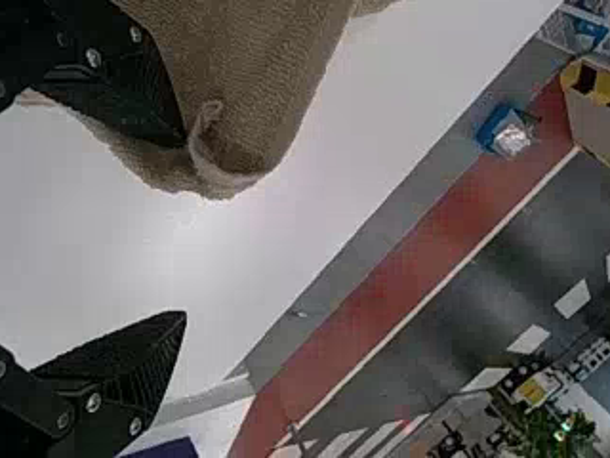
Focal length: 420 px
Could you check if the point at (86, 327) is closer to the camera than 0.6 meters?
yes

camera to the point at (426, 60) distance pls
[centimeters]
Depth: 33.1 centimeters.

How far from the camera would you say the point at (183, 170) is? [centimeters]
Estimated at 18.7 centimeters.

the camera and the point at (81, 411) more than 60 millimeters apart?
yes

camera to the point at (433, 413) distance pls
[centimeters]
It's about 570.0 centimeters away.

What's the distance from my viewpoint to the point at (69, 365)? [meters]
Depth: 0.142 meters.

